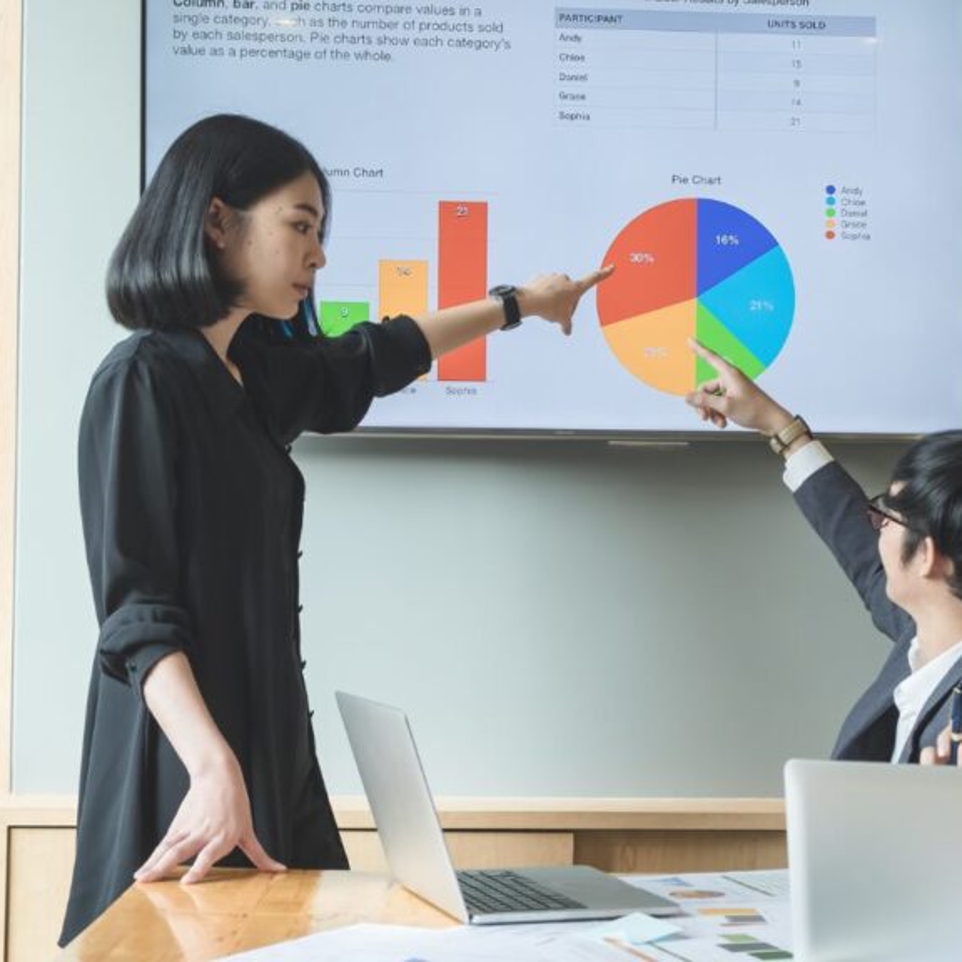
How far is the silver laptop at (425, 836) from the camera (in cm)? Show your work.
Opposite edges: (340, 691), (660, 916)
Actual span ≈ 42.2 cm
Span in pixels = √((660 − 340)² + (916 − 691)²) = 391 px
Focal length ≈ 1730 px
Distance from the camera = focal length × actual span / span in pixels = 1730 × 42.2 / 391 = 186.7 cm
